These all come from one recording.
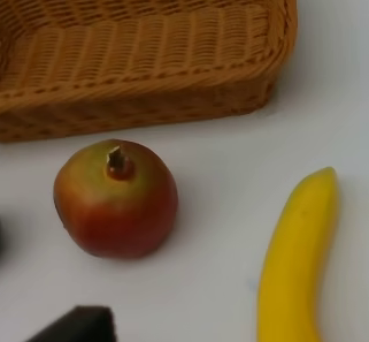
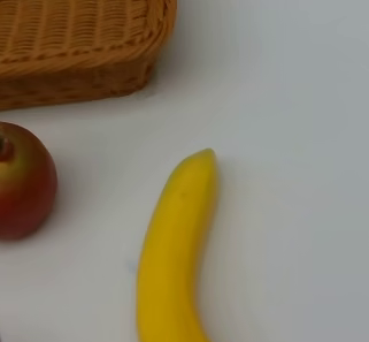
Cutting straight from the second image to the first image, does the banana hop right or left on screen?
right
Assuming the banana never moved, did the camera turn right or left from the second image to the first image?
left
